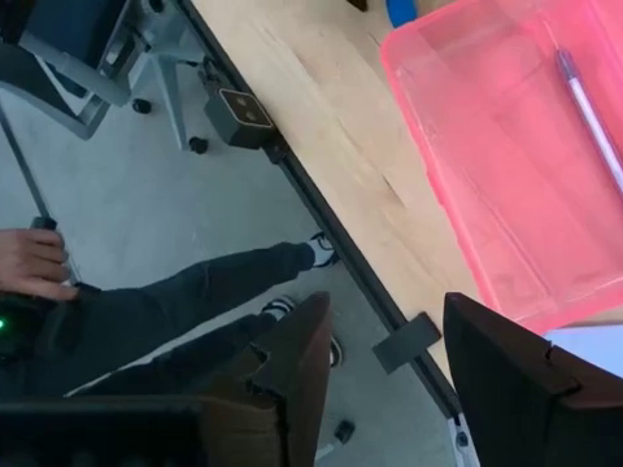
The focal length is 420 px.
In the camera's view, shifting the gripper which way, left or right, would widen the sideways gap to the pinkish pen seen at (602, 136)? Left
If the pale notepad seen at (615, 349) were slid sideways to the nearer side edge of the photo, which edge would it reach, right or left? Right
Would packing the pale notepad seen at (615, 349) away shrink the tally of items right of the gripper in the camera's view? Yes
